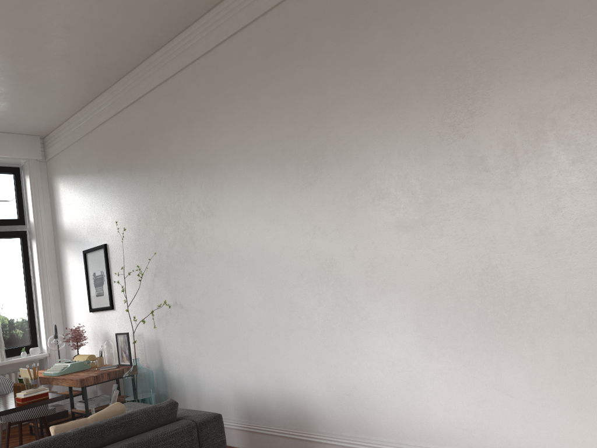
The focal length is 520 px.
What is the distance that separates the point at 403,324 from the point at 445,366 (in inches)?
15.1

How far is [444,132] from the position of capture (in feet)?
10.6

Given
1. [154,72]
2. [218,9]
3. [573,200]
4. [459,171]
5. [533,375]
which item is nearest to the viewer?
[573,200]

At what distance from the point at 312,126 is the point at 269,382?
85.9 inches

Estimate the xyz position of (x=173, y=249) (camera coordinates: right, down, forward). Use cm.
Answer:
(-130, 15, 537)

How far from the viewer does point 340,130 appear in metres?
3.79

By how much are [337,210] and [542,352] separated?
1660mm

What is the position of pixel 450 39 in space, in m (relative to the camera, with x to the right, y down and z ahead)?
(0.93, -1.20, 3.17)

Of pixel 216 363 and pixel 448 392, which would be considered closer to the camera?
pixel 448 392

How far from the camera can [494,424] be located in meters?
3.08

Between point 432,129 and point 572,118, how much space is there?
819 mm

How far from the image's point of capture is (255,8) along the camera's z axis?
4334 millimetres

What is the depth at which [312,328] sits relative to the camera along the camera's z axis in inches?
160

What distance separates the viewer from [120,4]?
14.7ft

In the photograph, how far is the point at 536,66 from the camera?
112 inches

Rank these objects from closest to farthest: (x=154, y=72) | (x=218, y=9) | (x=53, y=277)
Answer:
(x=218, y=9) → (x=154, y=72) → (x=53, y=277)

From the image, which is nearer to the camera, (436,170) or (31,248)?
(436,170)

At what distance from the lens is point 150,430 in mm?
3203

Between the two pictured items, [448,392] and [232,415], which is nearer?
[448,392]

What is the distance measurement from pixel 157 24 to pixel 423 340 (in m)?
3.74

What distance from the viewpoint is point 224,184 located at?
475cm

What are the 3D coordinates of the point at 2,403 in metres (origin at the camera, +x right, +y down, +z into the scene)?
(-2.50, 1.43, 4.37)

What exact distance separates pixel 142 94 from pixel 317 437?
396 centimetres
